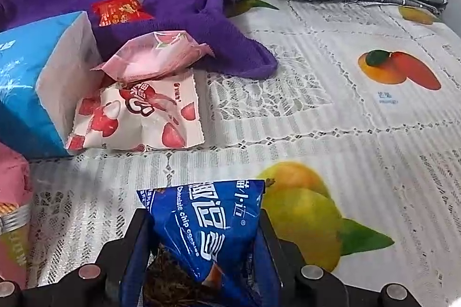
Picture a shutter sliding up over the image from the bottom. Which gets covered first: the blue chocolate chip cookie packet at (212, 233) or the strawberry packet at (143, 115)?
Answer:
The blue chocolate chip cookie packet
To move the view from the strawberry packet at (143, 115) over to the tissue pack at (6, 82), should the frame pan left or right?
Answer:
Left
If the tissue pack at (6, 82) shifted slightly left in the frame, would the horizontal distance between the tissue pack at (6, 82) and the pink packet at (153, 56) shrink?
Answer:
No
Would it be accurate to say the pink packet at (153, 56) is farther from the camera than the blue chocolate chip cookie packet at (212, 233)?
Answer:
Yes
Imagine walking toward the camera from a point far beyond both objects along its line of sight. Which would you reach second, the strawberry packet at (143, 115) or the blue chocolate chip cookie packet at (212, 233)?
Answer:
The blue chocolate chip cookie packet
